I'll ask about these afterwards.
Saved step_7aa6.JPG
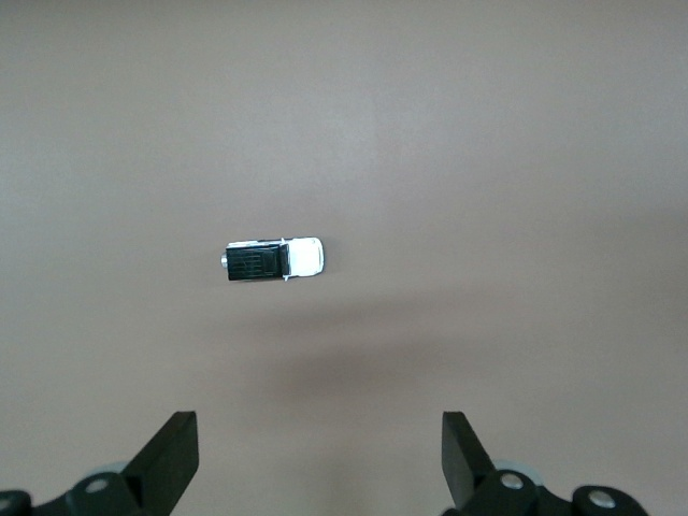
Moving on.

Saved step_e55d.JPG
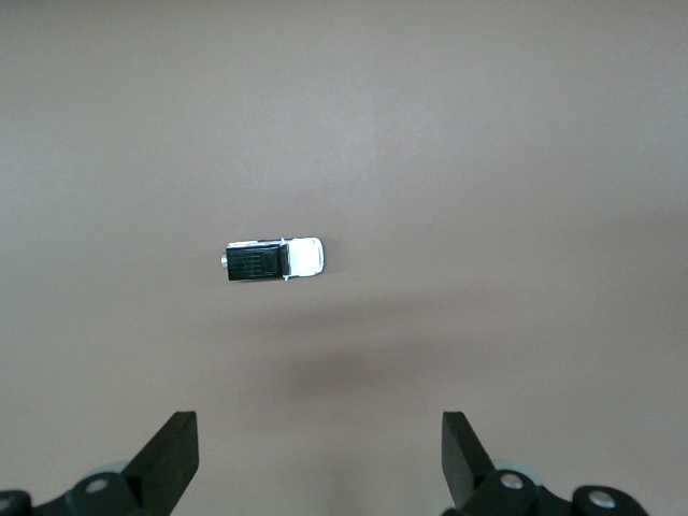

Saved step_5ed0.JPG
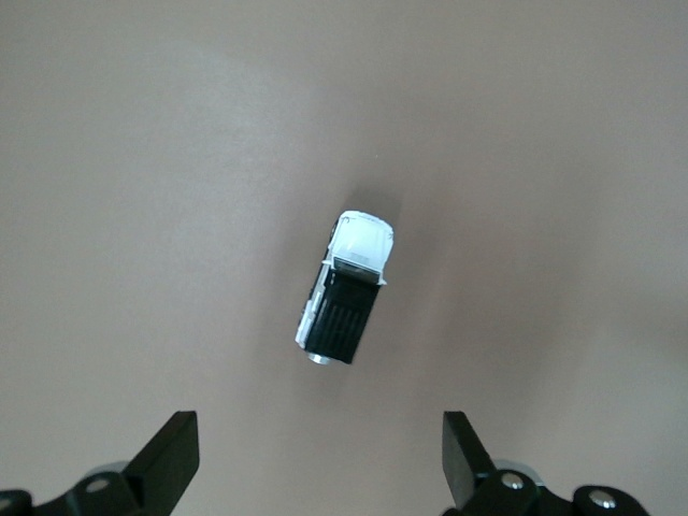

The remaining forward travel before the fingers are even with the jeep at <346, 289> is 177 mm.
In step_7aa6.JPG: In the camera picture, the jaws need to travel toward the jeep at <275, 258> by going up.
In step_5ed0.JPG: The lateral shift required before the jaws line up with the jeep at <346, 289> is 9 mm right.
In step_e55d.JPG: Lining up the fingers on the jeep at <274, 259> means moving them 84 mm left and 33 mm up.
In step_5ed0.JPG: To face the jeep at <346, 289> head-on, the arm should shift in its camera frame up.
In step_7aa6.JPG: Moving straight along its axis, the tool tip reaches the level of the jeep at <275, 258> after 380 mm.
